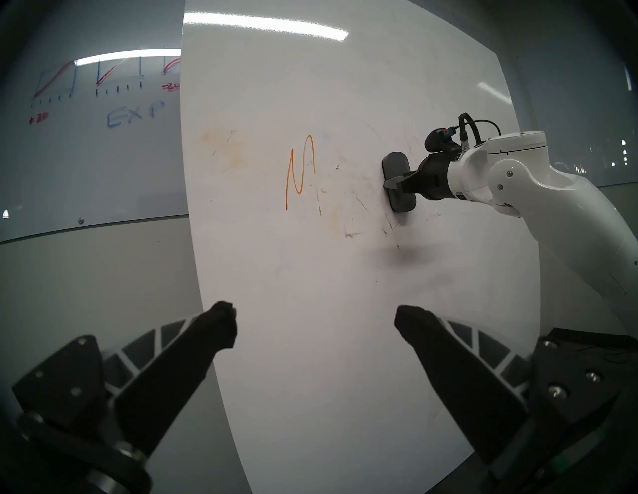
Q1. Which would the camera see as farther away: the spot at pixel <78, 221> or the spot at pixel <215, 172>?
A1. The spot at pixel <78, 221>

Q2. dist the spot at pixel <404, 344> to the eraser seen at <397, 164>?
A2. 38 centimetres

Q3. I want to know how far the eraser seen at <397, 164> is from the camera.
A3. 49 centimetres

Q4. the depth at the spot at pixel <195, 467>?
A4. 54 centimetres

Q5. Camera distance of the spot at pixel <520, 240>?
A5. 77 centimetres

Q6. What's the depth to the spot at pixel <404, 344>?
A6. 51 centimetres

